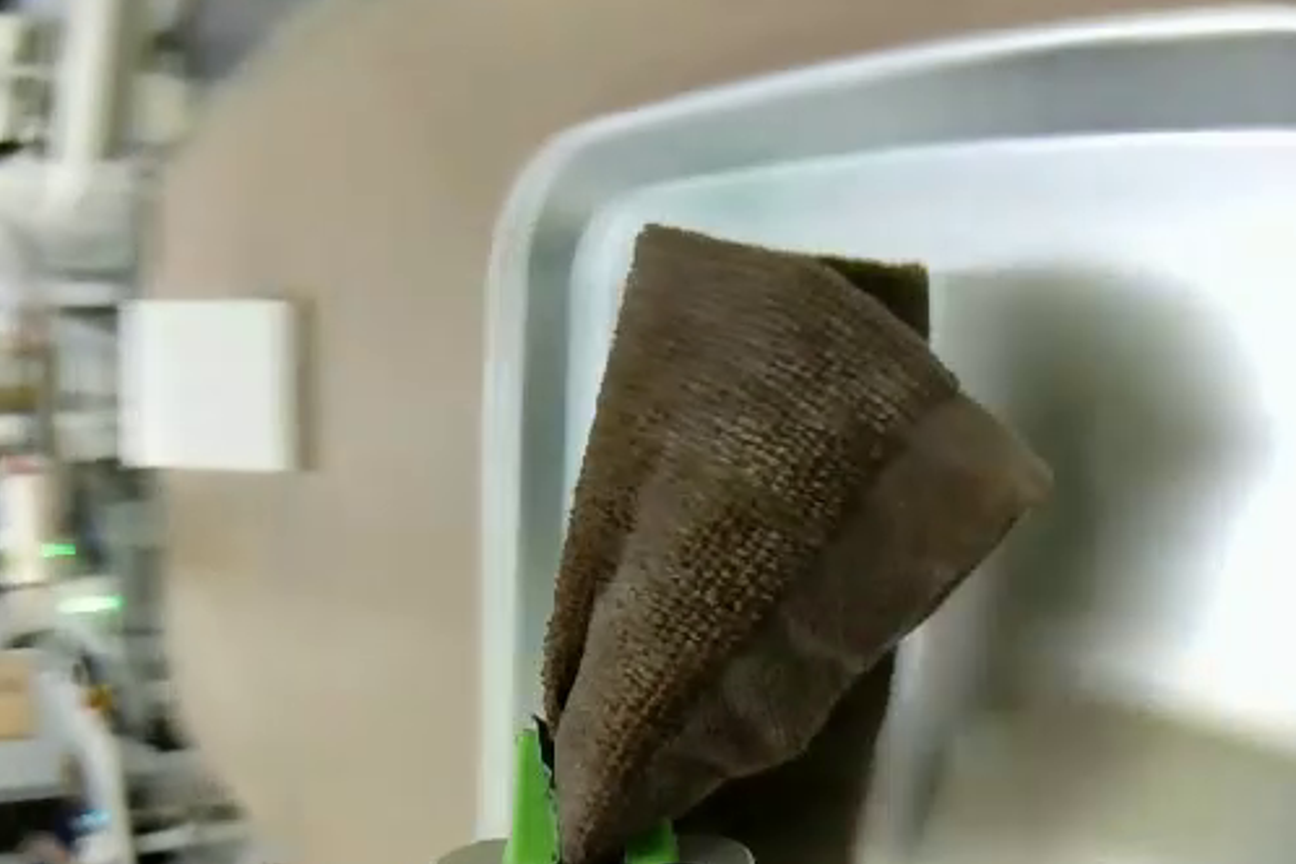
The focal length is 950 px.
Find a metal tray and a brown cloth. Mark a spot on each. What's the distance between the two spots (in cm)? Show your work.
Metal tray: pixel (1130, 805), depth ≈ 17.8 cm
Brown cloth: pixel (795, 485), depth ≈ 10.9 cm
Gap across the image ≈ 12.2 cm
Depth gap = 17.8 - 10.9 = 6.9 cm
Total distance = √(gap across the image² + depth gap²) = √(12.2² + 6.9²) = 14.0 cm
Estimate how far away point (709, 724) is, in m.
0.112
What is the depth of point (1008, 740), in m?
0.205
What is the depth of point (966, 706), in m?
0.215
